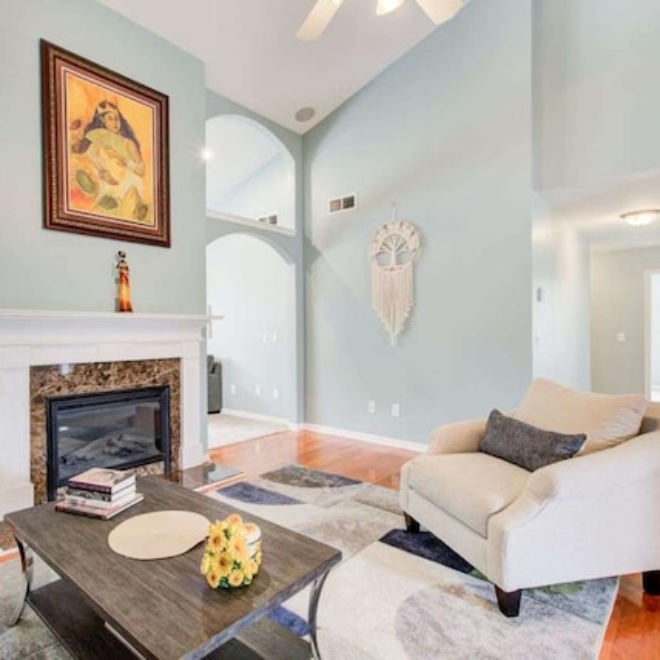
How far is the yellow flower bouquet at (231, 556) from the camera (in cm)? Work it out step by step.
Opposite edges: (231, 514), (230, 589)
Real size ≈ 22.5 cm
Size in the image = √((231 - 230)² + (589 - 514)²) = 75 px
Focal length ≈ 460 px
Distance = focal length · real size / size in the image = 460 · 22.5 / 75 = 138.0 cm
